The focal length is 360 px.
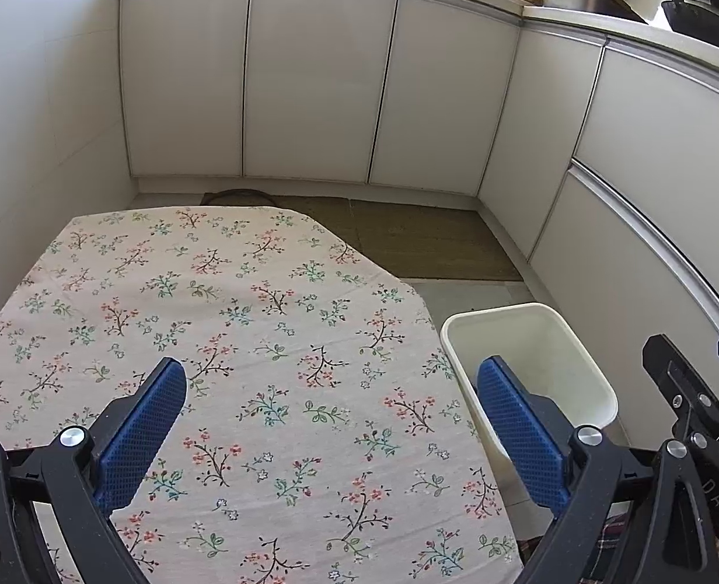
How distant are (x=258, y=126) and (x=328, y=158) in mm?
240

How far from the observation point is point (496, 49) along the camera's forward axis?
0.86 m

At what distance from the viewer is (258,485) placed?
10.79 inches

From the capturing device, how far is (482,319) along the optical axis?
1.593 ft

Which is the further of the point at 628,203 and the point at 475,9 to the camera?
the point at 475,9

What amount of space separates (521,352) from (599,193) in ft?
1.37

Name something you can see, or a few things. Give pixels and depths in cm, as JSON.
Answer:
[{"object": "floral cloth", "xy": [229, 348], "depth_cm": 37.8}, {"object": "bin", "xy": [538, 348], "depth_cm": 53.3}]

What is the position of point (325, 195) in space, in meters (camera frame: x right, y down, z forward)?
(-0.112, -0.322, 1.170)

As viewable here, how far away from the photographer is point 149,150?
0.94 metres

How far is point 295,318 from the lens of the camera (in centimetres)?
42.9

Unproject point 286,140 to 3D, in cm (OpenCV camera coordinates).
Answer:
(-21.6, -45.2, 99.9)

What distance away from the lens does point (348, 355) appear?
0.40m

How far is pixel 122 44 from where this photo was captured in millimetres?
683

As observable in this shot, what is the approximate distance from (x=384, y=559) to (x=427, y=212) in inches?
44.25

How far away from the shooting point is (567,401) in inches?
18.65

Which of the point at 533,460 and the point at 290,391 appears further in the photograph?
the point at 290,391

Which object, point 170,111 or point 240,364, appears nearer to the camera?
point 240,364

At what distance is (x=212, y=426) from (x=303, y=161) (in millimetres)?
921
